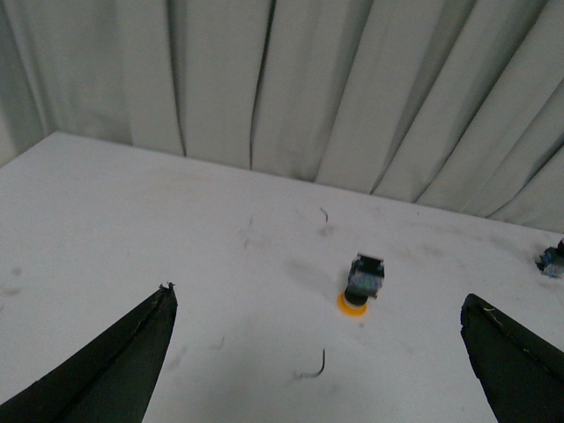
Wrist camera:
Report the depth value at the spot at x=84, y=364. (Unit: centimetres) Round it. Return JSON. -> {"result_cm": 7}
Are the camera and the spot at x=13, y=393 separated by more than 60 centimetres? Return JSON. -> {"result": false}
The spot at x=66, y=258 and the spot at x=523, y=343: distance, in centimetres? Round it. Return JSON. -> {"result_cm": 49}
Depth of the spot at x=523, y=343 from the viewer, in centimetres? Round it. Return JSON. -> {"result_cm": 8}
